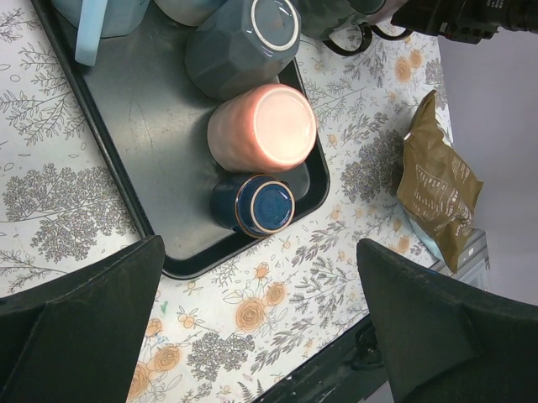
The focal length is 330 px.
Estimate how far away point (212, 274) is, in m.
0.37
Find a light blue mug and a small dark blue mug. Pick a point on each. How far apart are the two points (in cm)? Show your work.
Light blue mug: pixel (99, 18), depth ~ 24.3 cm
Small dark blue mug: pixel (255, 206), depth ~ 30.7 cm
Difference in the image plane ~ 18.1 cm
Depth difference = 30.7 - 24.3 = 6.4 cm
Straight-line distance = sqrt(difference in the image plane**2 + depth difference**2) = sqrt(18.1**2 + 6.4**2) = 19.2 cm
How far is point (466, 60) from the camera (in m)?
0.57
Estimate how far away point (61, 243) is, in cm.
29.6
